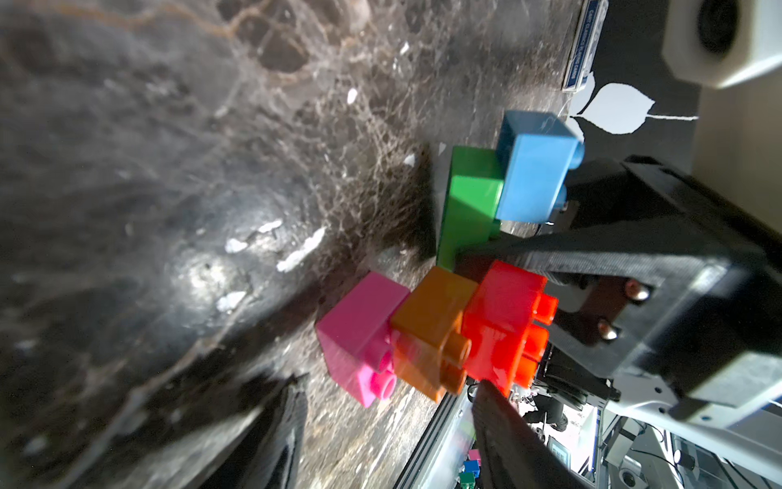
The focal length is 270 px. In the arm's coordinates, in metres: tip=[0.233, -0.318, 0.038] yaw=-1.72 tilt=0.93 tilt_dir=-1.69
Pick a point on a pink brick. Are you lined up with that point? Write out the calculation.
Pink brick: at (360, 334)
Where the gripper would land if lowered vertically: (380, 389)
Error right in the image ≈ -0.001 m
Error up in the image ≈ 0.020 m
Image right, in the arm's axes = (cos(yaw), sin(yaw)) = (cos(-1.72), sin(-1.72)) = (-0.149, -0.989)
Image up, in the arm's axes = (-sin(yaw), cos(yaw)) = (0.989, -0.149)
Move = error right × image right + error up × image up = -0.001 × (-0.149, -0.989) + 0.020 × (0.989, -0.149) = (0.020, -0.002) m
Target = tip + move = (0.233, -0.318) + (0.020, -0.002) = (0.253, -0.320) m
Length of the move = √(0.020² + (-0.002)²) = 0.02010 m
Lined up (within 0.02 m)? 0.02010 ≥ 0.02, so no
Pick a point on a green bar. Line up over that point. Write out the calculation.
Green bar: at (469, 203)
Where the gripper would land if lowered vertically: (380, 389)
Error right in the image ≈ 0.053 m
Error up in the image ≈ 0.050 m
Image right, in the arm's axes = (cos(yaw), sin(yaw)) = (cos(-1.72), sin(-1.72)) = (-0.149, -0.989)
Image up, in the arm's axes = (-sin(yaw), cos(yaw)) = (0.989, -0.149)
Move = error right × image right + error up × image up = 0.053 × (-0.149, -0.989) + 0.050 × (0.989, -0.149) = (0.042, -0.060) m
Target = tip + move = (0.233, -0.318) + (0.042, -0.060) = (0.275, -0.378) m
Length of the move = √(0.042² + (-0.060)²) = 0.073 m
Lined up already (within 0.02 m)? 0.073 ≥ 0.02, so no
